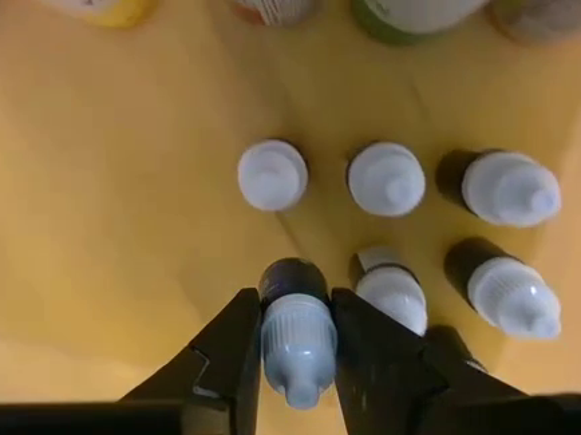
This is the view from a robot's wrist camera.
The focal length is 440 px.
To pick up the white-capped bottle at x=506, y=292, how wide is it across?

1.7 cm

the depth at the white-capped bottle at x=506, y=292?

10.4 cm

